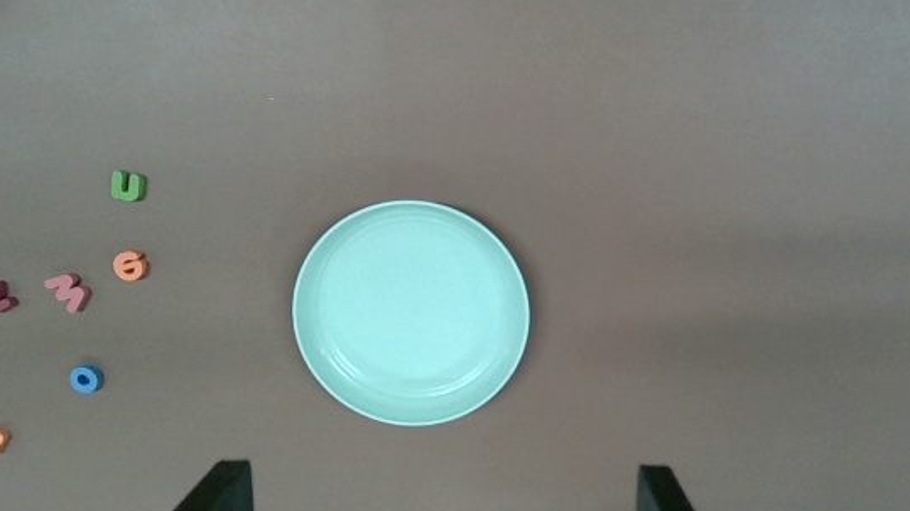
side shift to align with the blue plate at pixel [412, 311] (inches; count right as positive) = -2.2
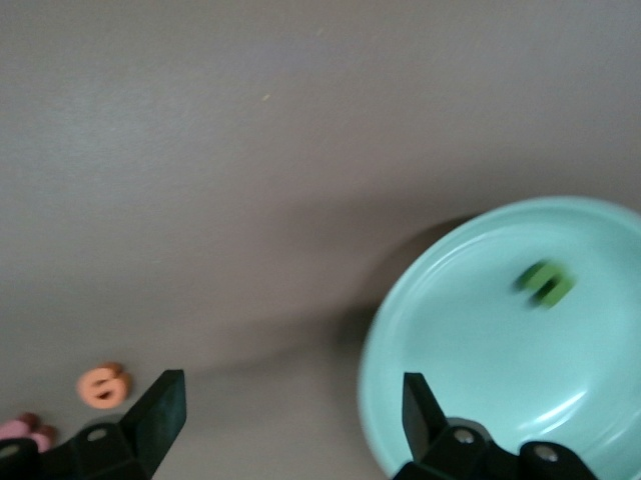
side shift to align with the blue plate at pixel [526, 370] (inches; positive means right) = +5.4
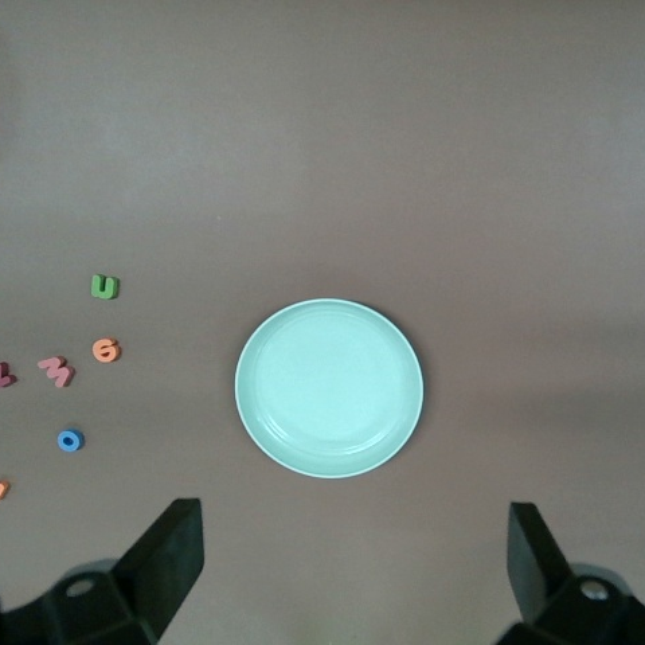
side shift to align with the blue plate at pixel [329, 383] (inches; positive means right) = -2.2
